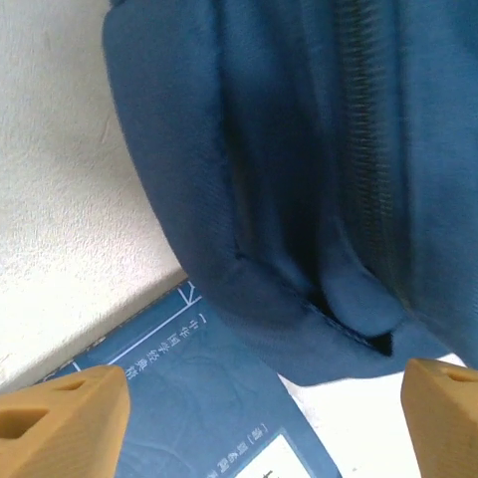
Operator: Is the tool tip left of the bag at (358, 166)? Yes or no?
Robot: Yes
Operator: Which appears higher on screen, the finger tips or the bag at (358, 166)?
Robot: The bag at (358, 166)
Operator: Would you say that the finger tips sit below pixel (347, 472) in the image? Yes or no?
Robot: No
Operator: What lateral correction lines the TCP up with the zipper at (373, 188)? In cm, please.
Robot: 2.2 right
